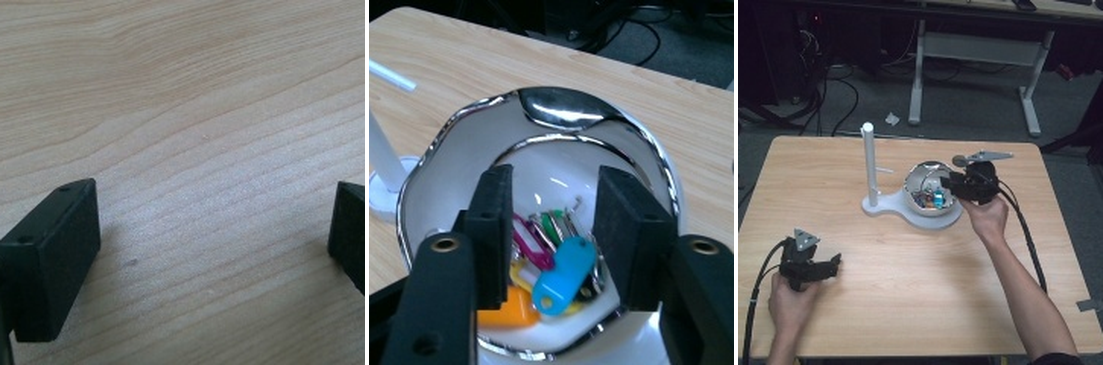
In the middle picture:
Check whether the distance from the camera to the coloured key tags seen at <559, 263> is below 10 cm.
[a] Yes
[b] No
[b]
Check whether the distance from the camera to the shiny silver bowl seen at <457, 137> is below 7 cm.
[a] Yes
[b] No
[b]
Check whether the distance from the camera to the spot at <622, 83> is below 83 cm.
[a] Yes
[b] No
[a]
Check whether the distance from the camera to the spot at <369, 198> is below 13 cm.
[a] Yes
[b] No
[b]
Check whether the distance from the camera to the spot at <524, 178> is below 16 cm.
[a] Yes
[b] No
[b]
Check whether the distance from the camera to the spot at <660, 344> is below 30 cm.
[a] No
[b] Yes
[b]
